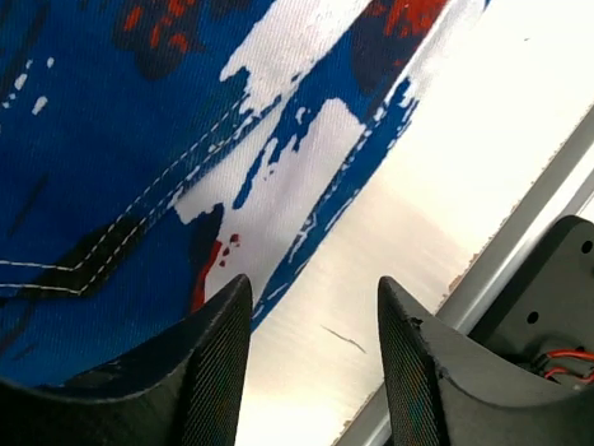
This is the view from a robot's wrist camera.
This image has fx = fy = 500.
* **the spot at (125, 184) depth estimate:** 160 millimetres
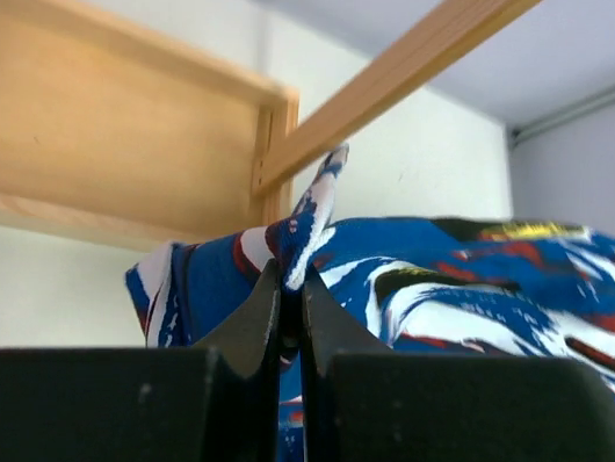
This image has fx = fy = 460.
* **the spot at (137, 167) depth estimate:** 501 millimetres
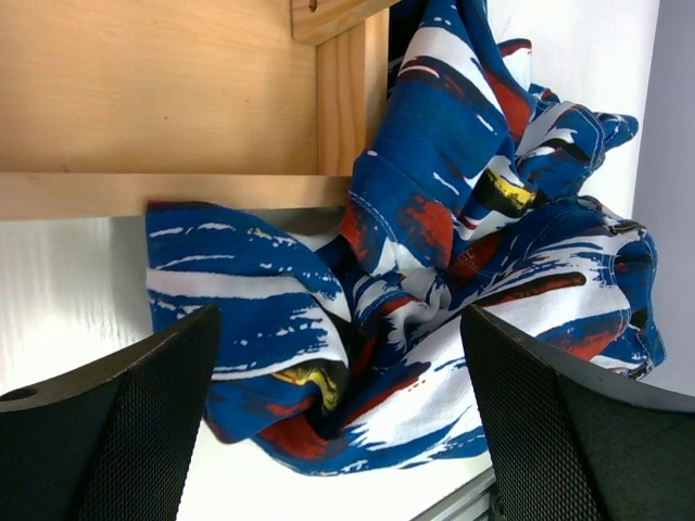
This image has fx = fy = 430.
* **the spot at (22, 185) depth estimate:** 145 millimetres
